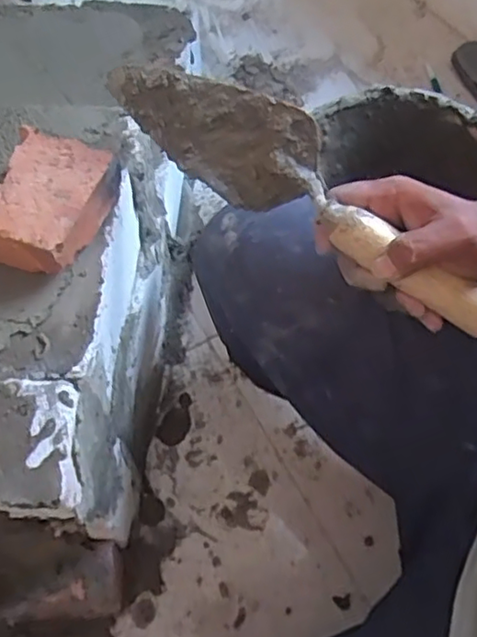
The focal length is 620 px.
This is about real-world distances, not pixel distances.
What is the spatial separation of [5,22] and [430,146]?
596 mm

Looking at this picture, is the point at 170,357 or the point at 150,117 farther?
the point at 170,357

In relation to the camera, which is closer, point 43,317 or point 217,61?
point 43,317

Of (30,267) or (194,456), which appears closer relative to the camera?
(30,267)

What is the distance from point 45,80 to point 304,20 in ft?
1.627

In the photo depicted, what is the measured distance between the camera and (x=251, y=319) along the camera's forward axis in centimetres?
53.8

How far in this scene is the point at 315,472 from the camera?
72.4 cm

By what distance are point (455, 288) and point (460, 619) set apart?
19.4 cm

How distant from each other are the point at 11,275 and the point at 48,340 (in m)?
0.060

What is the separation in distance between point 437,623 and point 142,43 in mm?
711

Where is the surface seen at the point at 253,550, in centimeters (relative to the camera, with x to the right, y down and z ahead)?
(1.2, 22.9, 69.0)

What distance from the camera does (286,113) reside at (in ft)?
1.446

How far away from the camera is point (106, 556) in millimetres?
580

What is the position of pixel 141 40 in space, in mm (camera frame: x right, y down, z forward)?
(-133, -384, 809)

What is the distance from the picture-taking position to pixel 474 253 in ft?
1.337

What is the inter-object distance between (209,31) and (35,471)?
866 millimetres

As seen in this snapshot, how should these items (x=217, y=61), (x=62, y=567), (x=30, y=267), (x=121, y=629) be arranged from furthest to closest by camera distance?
(x=217, y=61) > (x=121, y=629) > (x=62, y=567) > (x=30, y=267)

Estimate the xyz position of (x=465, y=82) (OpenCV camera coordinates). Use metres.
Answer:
(0.362, -0.377, 0.973)

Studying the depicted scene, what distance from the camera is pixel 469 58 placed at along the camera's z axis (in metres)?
0.983

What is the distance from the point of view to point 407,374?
469mm

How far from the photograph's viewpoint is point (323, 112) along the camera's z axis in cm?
73.3

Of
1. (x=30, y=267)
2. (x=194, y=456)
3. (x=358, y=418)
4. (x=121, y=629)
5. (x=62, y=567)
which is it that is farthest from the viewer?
(x=194, y=456)

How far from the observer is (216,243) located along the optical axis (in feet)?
1.822
